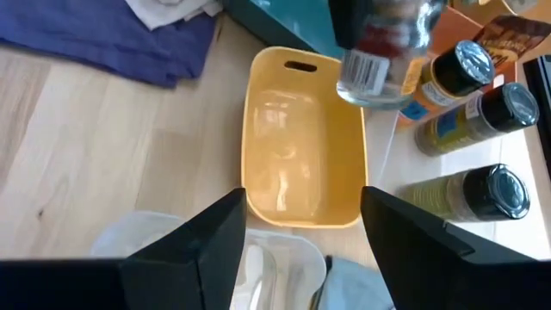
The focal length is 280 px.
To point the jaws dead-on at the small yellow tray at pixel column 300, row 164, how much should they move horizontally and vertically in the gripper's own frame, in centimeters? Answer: right 1.5 centimetres, down 5.3 centimetres
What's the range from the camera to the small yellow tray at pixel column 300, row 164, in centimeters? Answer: roughly 28.4 centimetres
